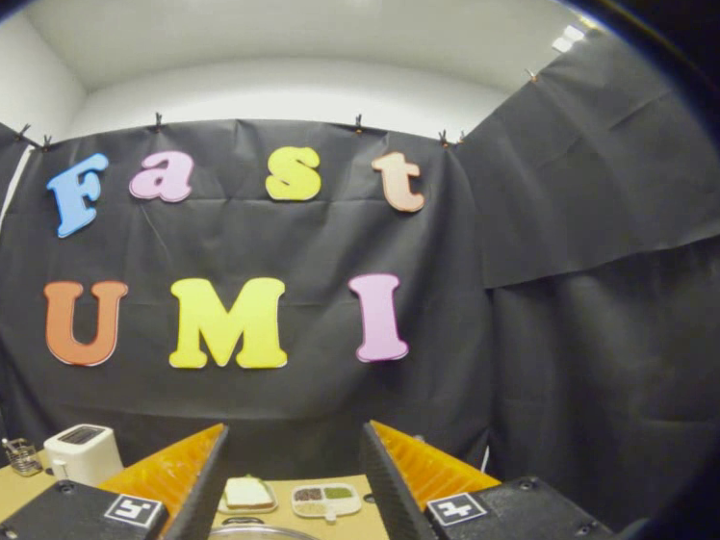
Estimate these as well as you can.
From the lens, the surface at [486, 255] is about 110 centimetres away.
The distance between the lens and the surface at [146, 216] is 86 centimetres.
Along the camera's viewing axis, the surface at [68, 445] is 34 centimetres out.
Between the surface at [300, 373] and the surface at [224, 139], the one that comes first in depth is the surface at [300, 373].
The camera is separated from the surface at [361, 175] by 116 centimetres.
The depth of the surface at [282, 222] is 101 centimetres.
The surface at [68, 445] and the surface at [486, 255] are 142 centimetres apart.
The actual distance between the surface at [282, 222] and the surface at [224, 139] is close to 51 centimetres.
